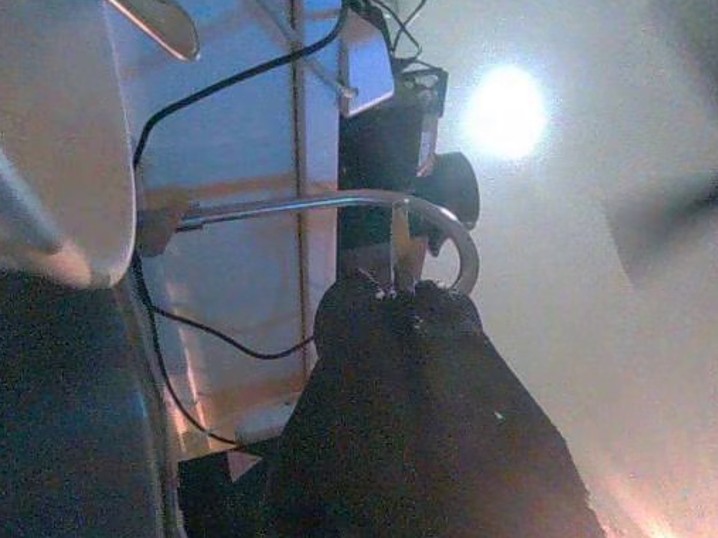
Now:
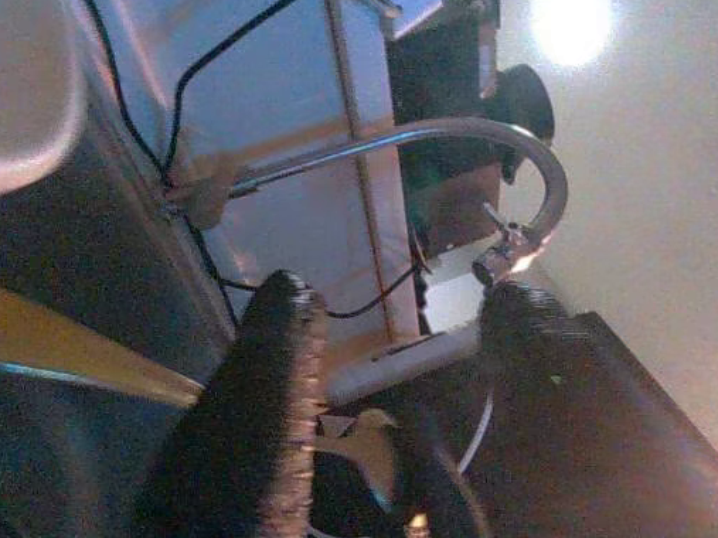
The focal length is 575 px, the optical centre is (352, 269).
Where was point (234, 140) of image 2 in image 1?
[188, 179]
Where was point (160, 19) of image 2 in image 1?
[141, 62]
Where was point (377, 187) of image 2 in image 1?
[313, 242]
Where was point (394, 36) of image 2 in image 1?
[348, 113]
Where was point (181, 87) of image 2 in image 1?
[150, 126]
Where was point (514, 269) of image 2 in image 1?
hidden
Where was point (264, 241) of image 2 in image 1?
[199, 276]
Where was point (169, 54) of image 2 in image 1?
[143, 93]
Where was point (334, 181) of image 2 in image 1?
[275, 231]
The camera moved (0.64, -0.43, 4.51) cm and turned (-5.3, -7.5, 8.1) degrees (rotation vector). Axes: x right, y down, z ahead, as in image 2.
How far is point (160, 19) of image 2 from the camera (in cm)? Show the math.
Same point in image 1: (141, 62)
Lens distortion: small
Without the rotation = (141, 62) rotated by (5.3, 7.5, -8.1) degrees = (187, 37)
Disparity in x = 187 - 160 = 27 px
Pixels from centre = 187 - 352 = -165 px
Depth = (focal length * move right - pixels from centre * move ahead) / disparity = (575 * 0.64 - (-165) * 4.51) / 27 = (368 - (-744.15)) / 27 = 1112.15 / 27 = 41.2 cm
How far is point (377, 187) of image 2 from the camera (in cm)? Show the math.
Same point in image 1: (313, 242)
Lens distortion: small
Without the rotation = (313, 242) rotated by (5.3, 7.5, -8.1) degrees = (381, 189)
Disparity in x = 381 - 377 = 4 px, too small to triangulate
Depth by eye ~ 59.5 cm
